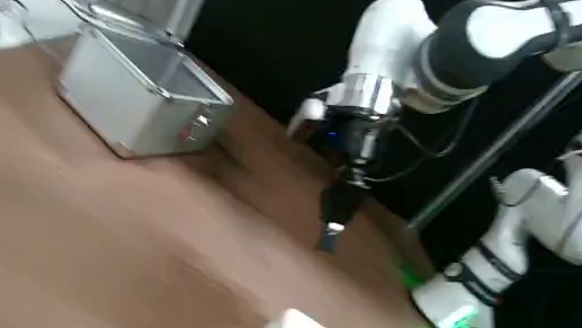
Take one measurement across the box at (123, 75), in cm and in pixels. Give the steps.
Actual span ≈ 26.1 cm
Endpoints: (82, 34), (197, 149)
Apparent span = √((197 − 82)² + (149 − 34)²) = 163 px
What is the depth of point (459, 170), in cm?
157.5
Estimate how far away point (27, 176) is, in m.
0.480
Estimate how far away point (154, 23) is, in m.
0.778
